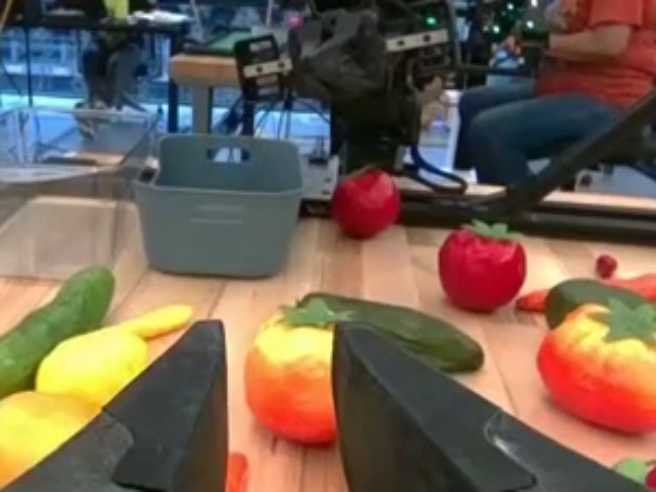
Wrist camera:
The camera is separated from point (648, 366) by 41.8 cm.
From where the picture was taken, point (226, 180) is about 72.7 cm away.
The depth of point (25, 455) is 28.3 cm.
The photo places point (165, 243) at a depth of 57.1 cm.
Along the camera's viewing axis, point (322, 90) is 58.7 cm out.
